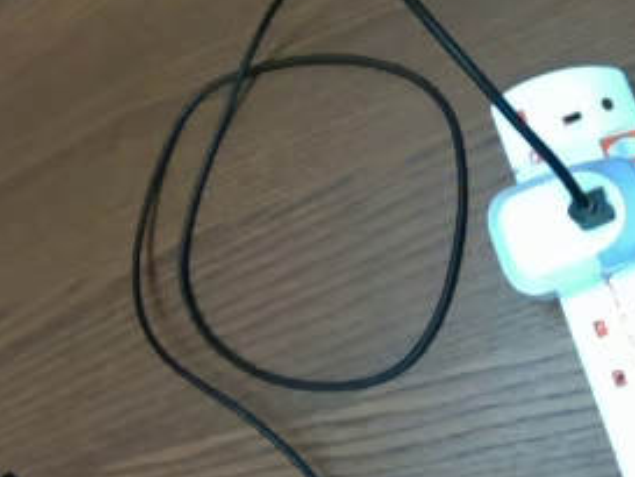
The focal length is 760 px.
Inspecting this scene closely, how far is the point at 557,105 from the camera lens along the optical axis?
35.6 centimetres

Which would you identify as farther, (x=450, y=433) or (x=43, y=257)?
(x=43, y=257)

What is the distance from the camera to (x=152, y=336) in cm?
46.6

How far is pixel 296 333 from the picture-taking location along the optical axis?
1.392 ft

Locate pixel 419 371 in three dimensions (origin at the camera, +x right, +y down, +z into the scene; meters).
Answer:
(0.053, 0.068, 0.388)

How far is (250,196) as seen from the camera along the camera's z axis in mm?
456

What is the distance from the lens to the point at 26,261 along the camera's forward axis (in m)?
0.527

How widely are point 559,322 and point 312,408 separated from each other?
0.139 meters

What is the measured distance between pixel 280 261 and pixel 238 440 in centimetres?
10.2

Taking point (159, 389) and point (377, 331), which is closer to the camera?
point (377, 331)

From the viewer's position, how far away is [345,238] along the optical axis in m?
0.422

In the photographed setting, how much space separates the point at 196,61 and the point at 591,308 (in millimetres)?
299

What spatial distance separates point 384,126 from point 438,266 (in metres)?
0.087

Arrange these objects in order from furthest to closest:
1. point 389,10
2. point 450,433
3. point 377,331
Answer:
point 389,10 → point 377,331 → point 450,433

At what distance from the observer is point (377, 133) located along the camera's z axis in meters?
0.426

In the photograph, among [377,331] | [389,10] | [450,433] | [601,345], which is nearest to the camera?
[601,345]

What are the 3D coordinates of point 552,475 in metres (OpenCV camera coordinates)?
(0.110, 0.110, 0.350)

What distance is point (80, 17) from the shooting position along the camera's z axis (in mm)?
554

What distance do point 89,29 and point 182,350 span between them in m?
0.250

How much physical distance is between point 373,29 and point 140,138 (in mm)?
172

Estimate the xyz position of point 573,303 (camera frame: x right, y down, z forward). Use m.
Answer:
(0.115, 0.029, 0.335)

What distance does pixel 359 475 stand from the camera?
0.392m
